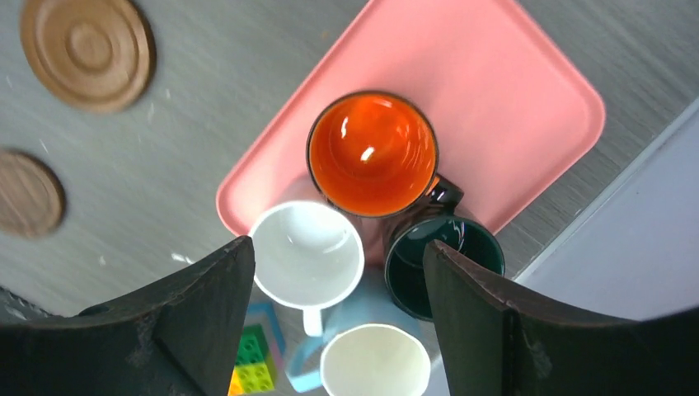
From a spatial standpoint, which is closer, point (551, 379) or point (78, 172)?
point (551, 379)

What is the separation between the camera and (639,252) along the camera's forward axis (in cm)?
33.0

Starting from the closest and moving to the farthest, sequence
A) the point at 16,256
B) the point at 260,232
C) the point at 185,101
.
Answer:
the point at 260,232 < the point at 185,101 < the point at 16,256

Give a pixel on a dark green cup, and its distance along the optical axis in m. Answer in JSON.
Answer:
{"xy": [407, 279], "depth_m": 0.312}

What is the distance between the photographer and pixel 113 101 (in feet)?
1.028

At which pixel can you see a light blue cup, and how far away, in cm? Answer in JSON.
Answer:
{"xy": [374, 359], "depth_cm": 28.6}

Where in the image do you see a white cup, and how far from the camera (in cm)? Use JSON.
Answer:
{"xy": [307, 254], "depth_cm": 34.4}

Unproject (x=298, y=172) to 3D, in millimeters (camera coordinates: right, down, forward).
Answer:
(-43, -28, 332)

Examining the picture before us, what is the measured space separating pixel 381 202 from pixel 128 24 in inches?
10.11

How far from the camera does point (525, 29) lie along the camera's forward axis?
0.947 ft

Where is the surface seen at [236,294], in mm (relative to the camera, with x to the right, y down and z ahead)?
(-38, 32, 124)

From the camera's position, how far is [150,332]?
0.228 ft

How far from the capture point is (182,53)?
12.11 inches

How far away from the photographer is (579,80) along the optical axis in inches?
11.57

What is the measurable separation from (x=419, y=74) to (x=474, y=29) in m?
0.056

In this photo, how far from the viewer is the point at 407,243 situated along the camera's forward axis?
33.0 centimetres

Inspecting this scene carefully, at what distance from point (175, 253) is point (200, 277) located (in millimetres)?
305

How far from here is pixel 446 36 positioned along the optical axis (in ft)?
0.963

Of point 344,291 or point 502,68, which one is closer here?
point 344,291

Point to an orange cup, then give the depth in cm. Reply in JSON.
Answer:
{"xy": [373, 153], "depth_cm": 32.0}

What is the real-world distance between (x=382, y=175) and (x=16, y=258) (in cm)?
39.8
